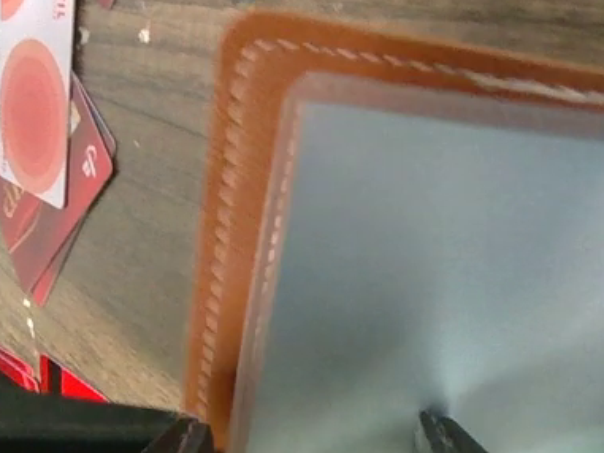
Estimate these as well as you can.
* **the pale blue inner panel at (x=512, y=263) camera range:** 0.088 m
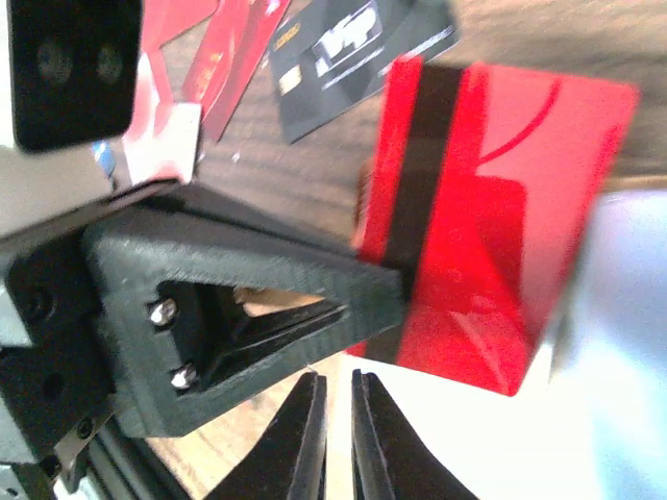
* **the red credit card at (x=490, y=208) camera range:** 0.100 m
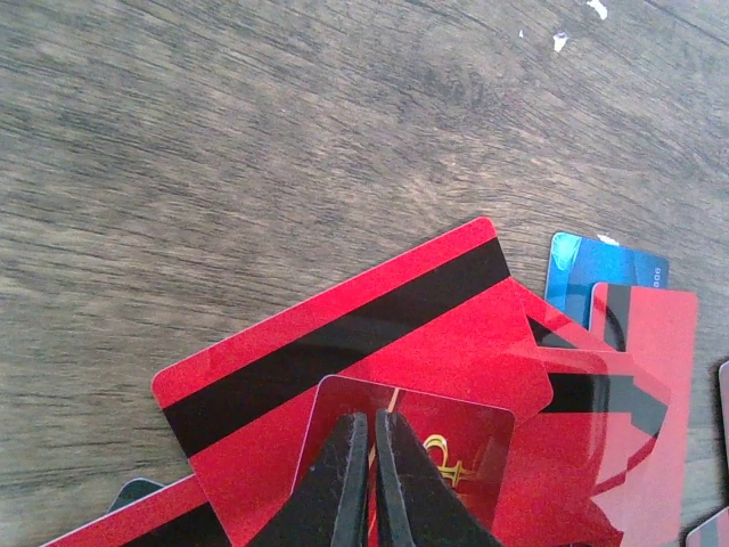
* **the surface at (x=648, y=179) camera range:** 0.140 m
